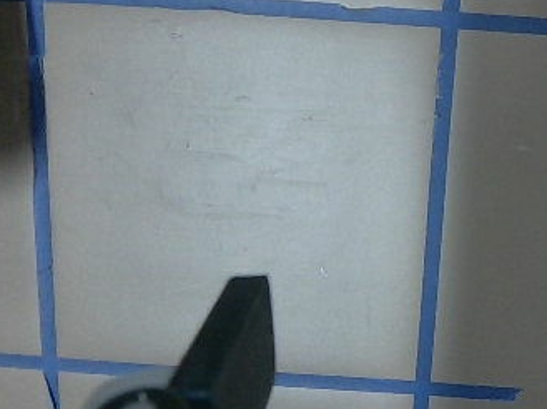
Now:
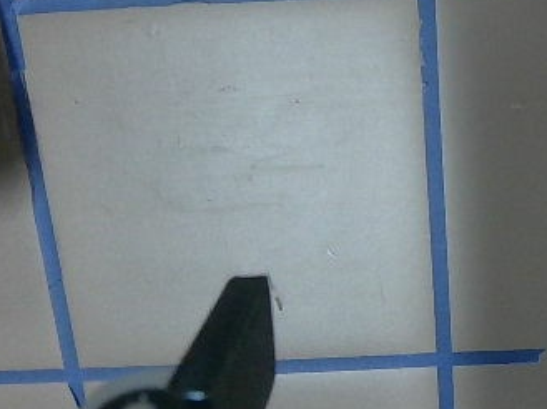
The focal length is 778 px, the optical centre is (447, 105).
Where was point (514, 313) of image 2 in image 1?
[496, 350]
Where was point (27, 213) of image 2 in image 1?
[26, 197]
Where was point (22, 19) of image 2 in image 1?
[48, 6]
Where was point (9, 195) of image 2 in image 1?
[10, 177]
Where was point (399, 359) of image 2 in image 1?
[377, 383]
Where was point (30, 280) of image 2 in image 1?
[20, 264]
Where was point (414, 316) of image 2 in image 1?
[398, 342]
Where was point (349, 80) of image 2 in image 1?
[364, 104]
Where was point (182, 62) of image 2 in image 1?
[201, 67]
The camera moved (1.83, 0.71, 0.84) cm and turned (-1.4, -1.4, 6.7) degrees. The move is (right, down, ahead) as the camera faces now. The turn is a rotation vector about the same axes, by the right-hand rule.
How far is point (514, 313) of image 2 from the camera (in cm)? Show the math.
Match in image 1: (496, 350)
Lens distortion: small
Corrected for the turn = (496, 350) rotated by (1.4, 1.4, -6.7) degrees = (542, 321)
Disparity in x = 542 − 514 = 28 px
Pixels from centre = 542 − 447 = 95 px
Depth = (focal length × move right − pixels from centre × move ahead) ÷ disparity = (778 × 1.83 − 95 × 0.84) ÷ 28 = (1423.74 − 79.8) ÷ 28 = 1343.94 ÷ 28 = 48.0 cm
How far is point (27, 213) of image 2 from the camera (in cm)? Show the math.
Match in image 1: (26, 197)
Lens distortion: small
Corrected for the turn = (26, 197) rotated by (1.4, 1.4, -6.7) degrees = (64, 223)
Disparity in x = 64 − 27 = 37 px
Pixels from centre = 64 − 447 = -383 px
Depth = (focal length × move right − pixels from centre × move ahead) ÷ disparity = (778 × 1.83 − (-383) × 0.84) ÷ 37 = (1423.74 − (-321.72)) ÷ 37 = 1745.46 ÷ 37 = 47.2 cm
